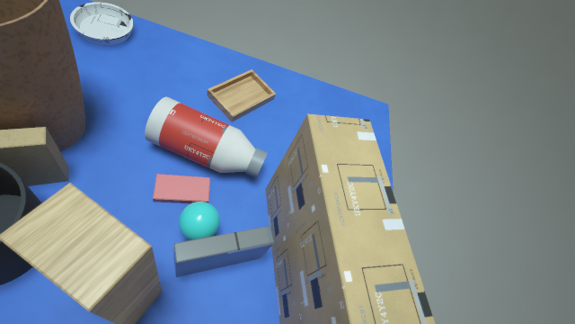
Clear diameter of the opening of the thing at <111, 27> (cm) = 6.1
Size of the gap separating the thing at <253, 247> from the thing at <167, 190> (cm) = 5.0
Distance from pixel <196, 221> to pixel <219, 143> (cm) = 8.0
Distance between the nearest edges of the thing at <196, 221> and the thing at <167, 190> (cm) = 0.9
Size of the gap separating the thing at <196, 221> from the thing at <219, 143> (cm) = 3.8
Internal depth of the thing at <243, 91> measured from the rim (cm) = 0.8
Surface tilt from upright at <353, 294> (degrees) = 90
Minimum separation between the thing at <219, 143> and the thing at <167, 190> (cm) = 0.9
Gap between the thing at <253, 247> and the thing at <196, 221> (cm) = 0.8
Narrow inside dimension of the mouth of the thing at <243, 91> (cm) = 4.3
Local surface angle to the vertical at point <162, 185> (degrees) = 90
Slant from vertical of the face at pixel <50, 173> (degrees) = 0
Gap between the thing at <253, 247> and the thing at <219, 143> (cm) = 6.5
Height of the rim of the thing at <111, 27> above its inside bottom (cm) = 1.2
